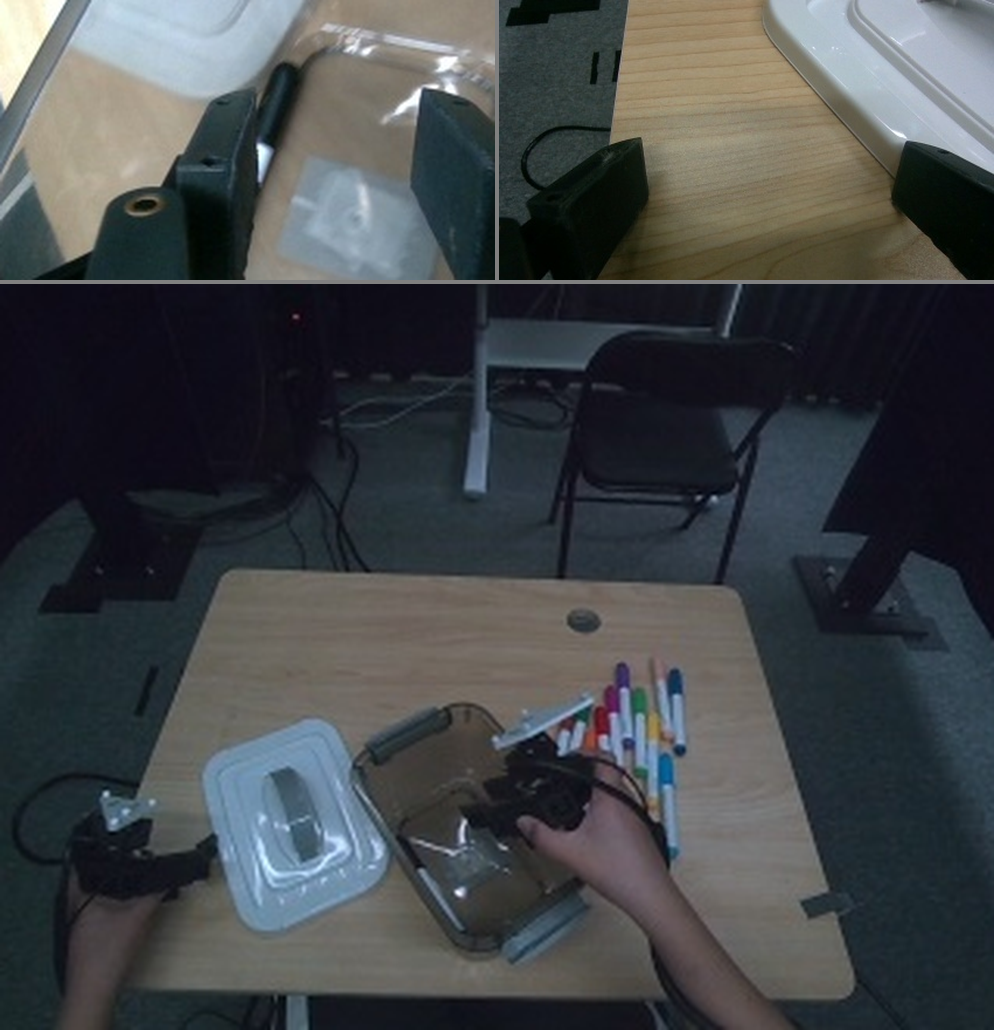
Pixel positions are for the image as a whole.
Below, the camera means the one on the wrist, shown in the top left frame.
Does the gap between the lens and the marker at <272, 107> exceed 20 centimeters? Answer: yes
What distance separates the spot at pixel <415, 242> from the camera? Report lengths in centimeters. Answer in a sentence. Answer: The depth of the spot at pixel <415, 242> is 21.1 centimeters.
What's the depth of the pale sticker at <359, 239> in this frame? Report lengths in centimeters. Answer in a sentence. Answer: From where the picture was taken, the pale sticker at <359, 239> is about 21.9 centimeters away.
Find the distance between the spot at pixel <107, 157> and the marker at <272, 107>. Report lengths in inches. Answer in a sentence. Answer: A string stretched from the spot at pixel <107, 157> to the marker at <272, 107> would measure 4.1 inches.
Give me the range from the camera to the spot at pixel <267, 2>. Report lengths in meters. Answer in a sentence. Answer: In this image, the depth of the spot at pixel <267, 2> is roughly 0.271 meters.
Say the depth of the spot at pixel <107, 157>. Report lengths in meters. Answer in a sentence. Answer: The z-distance from the camera to the spot at pixel <107, 157> is 0.278 meters.
